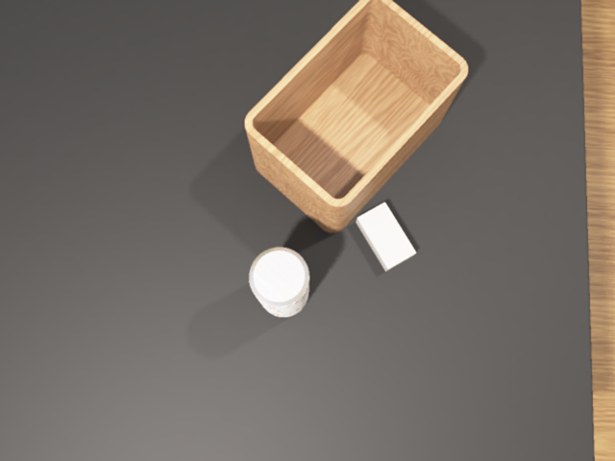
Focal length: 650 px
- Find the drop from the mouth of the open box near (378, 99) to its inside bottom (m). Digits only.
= 0.116
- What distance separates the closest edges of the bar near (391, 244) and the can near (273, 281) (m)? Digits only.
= 0.081
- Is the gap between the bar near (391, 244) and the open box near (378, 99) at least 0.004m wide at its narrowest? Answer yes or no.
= yes
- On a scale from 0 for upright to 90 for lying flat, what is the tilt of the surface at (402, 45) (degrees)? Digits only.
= 0
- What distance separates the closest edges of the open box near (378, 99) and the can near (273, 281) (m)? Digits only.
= 0.055
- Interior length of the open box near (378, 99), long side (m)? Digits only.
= 0.181
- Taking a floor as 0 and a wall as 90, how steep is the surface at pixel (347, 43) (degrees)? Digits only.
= 90
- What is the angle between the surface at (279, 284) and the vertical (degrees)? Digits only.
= 90
